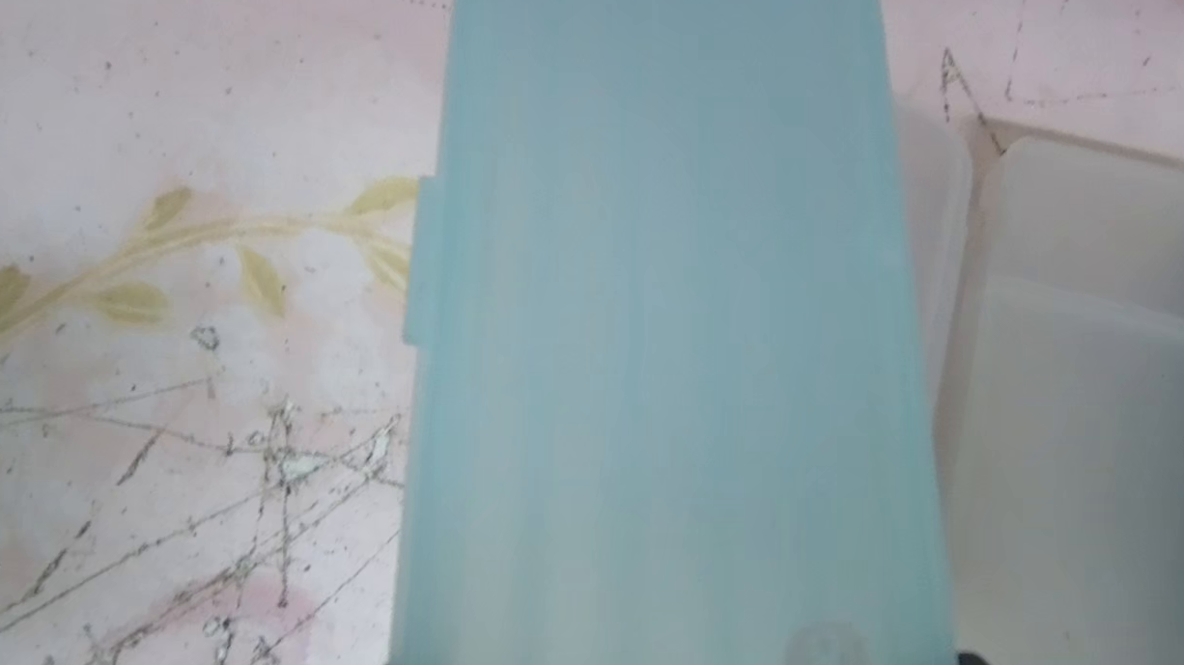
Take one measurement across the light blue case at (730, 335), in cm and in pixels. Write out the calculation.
Physical span ~ 7.5 cm
Opposite edges: (408, 335), (917, 335)
Span in the image = 917 - 408 = 509 px
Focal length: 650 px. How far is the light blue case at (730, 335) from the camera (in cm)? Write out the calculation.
Distance = focal length * physical span / span in the image = 650 * 7.5 / 509 = 9.6 cm
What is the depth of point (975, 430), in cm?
17.7
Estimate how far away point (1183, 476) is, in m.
0.168
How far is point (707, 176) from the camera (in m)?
0.103
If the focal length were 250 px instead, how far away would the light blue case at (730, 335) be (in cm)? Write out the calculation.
Distance = focal length * physical span / span in the image = 250 * 7.5 / 509 = 3.7 cm
